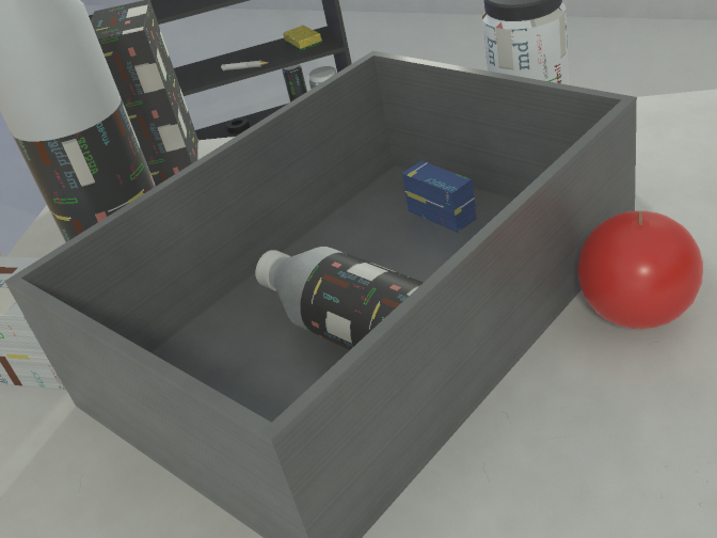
- What's the distance to the box at column 440, row 195 from the camera position? No need to be exact.
- Approximately 695 mm
- Tell me the distance between the box at column 440, row 195 and the point at column 556, row 527. No need to be exact.
- Approximately 316 mm
- How far does the point at column 267, row 495 lie from the point of view of this shot? No need to be exact.
- Approximately 448 mm
- The point at column 556, row 527 vs the point at column 640, row 163: is the first one farther from the camera? (yes/no)
- No
- Please report how much more distance separates the camera from the point at column 402, row 257 than from the point at column 580, row 219. No need to be exact.
- Approximately 107 mm
- please estimate depth for the point at column 411, row 133
No need to be exact.
- Approximately 772 mm
